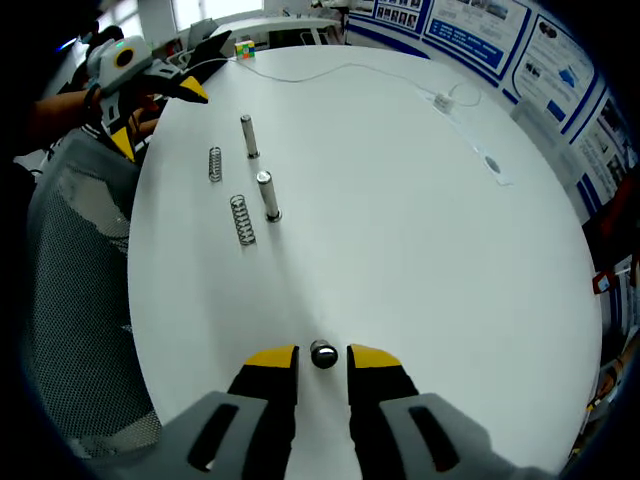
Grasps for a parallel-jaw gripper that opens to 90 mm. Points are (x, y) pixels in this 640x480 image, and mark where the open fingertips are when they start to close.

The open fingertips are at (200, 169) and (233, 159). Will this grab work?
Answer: Yes

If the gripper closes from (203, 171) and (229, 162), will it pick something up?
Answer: Yes

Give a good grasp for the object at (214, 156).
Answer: [[202, 170], [230, 161]]

